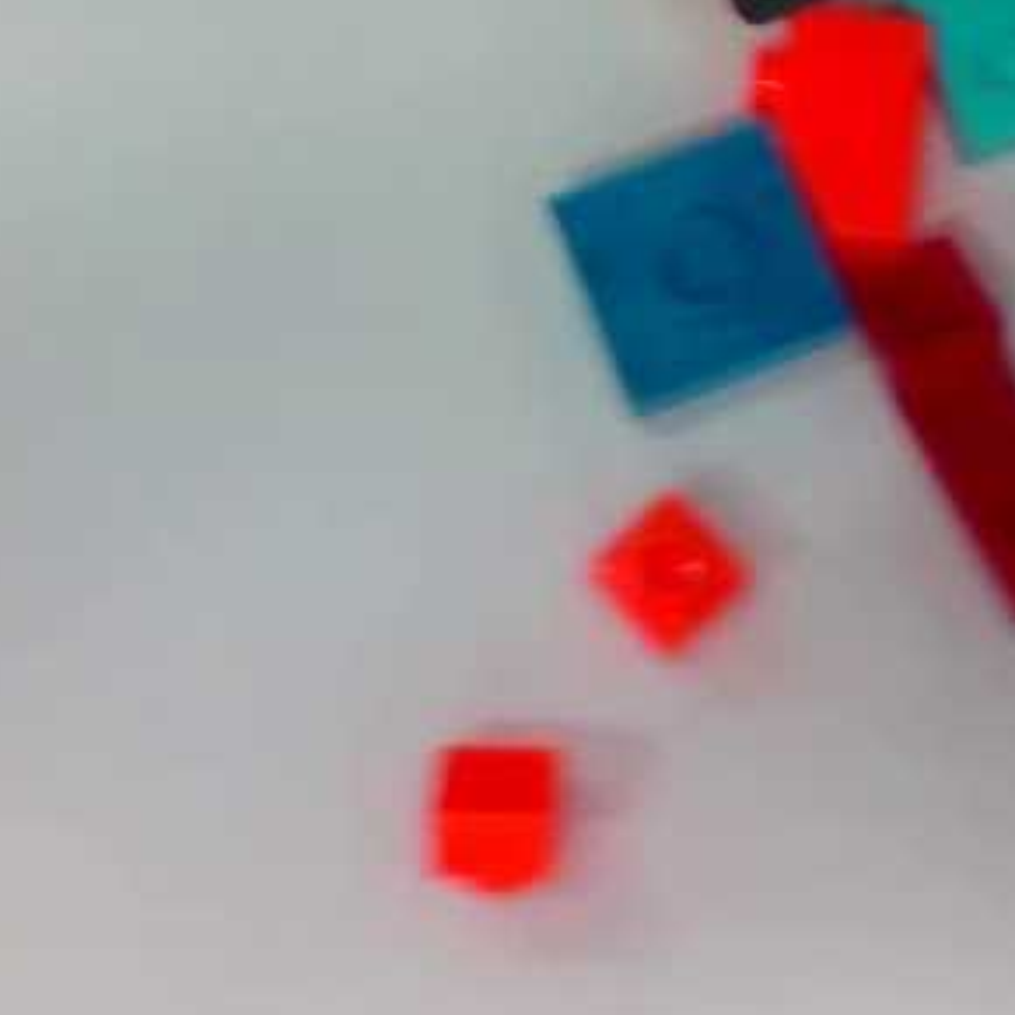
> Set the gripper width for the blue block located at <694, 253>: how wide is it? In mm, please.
The blue block located at <694, 253>: about 31 millimetres.
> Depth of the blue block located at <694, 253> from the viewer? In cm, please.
It's roughly 28.2 centimetres from the lens.
